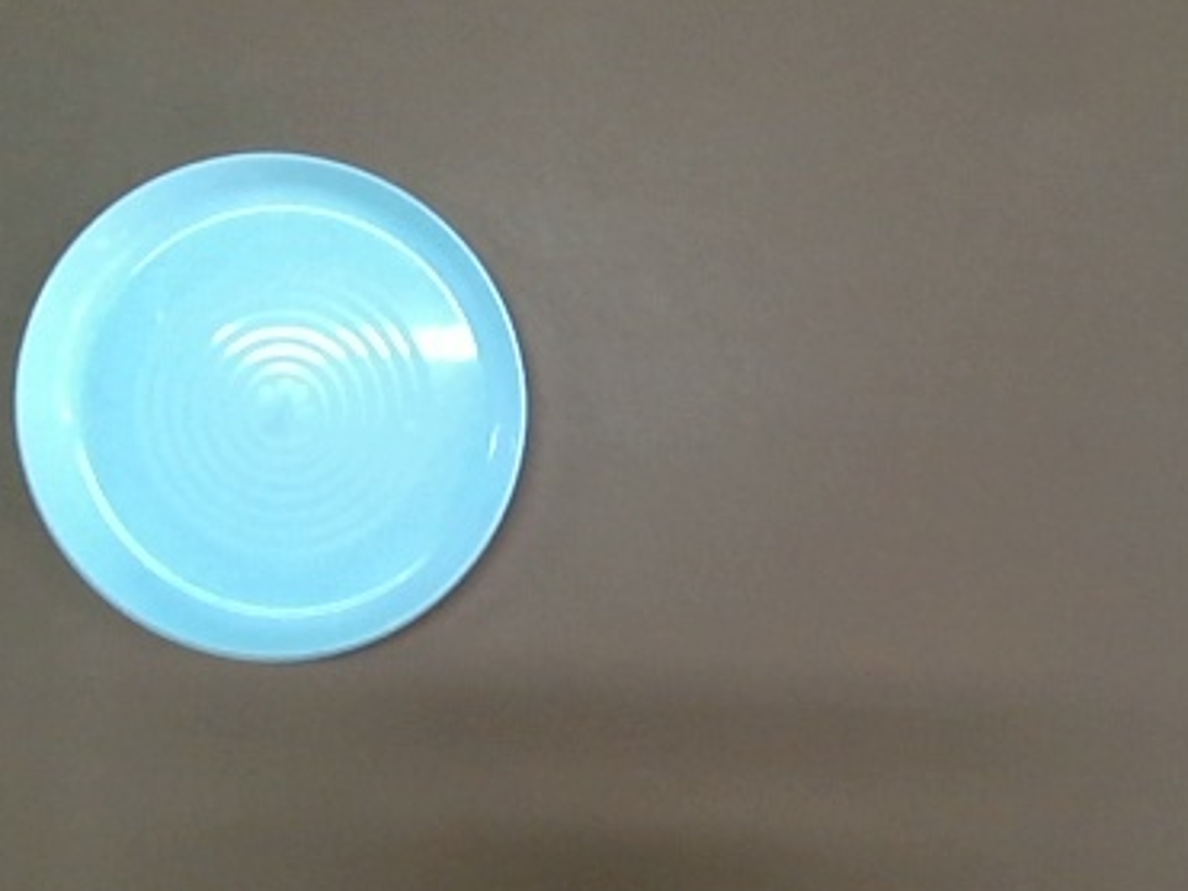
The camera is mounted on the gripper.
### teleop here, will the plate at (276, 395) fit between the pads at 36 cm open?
yes

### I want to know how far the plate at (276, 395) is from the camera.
46.7 cm

